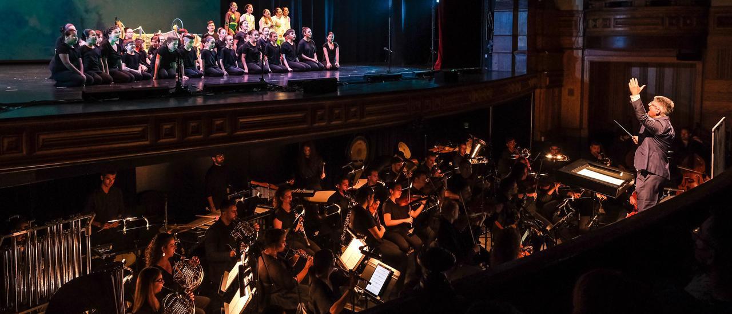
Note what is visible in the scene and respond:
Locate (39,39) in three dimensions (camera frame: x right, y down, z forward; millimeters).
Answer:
(-7319, -2632, 15438)

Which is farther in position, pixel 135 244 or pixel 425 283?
pixel 135 244

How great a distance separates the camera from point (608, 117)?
17.5 metres

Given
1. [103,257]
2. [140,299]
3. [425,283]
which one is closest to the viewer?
[425,283]

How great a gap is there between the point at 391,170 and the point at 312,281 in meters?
4.13

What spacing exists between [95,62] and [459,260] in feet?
25.9

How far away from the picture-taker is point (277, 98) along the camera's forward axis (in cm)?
878

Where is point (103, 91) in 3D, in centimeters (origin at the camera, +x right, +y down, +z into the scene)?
(-312, -78, 817)

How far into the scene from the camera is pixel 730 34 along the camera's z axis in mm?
14336

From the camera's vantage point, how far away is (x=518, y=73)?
1536 cm

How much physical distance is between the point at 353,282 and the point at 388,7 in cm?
1472

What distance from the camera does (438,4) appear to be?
18.0m

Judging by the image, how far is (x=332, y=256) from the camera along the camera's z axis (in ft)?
18.9

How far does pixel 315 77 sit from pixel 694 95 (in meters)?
9.11

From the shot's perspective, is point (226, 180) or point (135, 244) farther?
point (226, 180)

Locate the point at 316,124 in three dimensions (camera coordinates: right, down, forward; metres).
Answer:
(-0.64, -0.42, 8.88)

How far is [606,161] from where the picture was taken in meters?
10.5

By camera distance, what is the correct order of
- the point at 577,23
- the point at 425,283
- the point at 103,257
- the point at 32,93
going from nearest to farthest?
the point at 425,283
the point at 103,257
the point at 32,93
the point at 577,23

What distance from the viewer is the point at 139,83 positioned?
11273 mm

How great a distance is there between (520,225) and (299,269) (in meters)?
2.34

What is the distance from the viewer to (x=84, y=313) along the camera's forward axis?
5191 millimetres

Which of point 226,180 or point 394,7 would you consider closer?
point 226,180

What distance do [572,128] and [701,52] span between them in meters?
3.35
